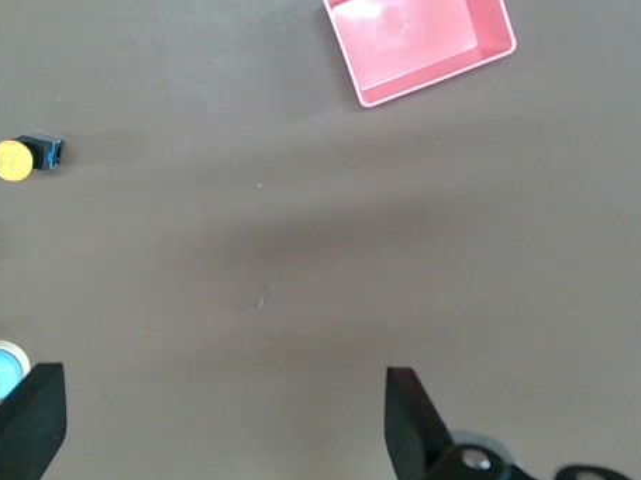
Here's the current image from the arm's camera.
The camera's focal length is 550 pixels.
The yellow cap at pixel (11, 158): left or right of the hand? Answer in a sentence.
In this image, the yellow cap at pixel (11, 158) sits on the gripper's left.
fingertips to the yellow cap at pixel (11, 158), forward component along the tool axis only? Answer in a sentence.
The approach depth from the fingertips to the yellow cap at pixel (11, 158) is about 35 centimetres.
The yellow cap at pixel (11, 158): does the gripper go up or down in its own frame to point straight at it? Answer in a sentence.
In the gripper frame, pointing straight at the yellow cap at pixel (11, 158) requires the gripper to move up.
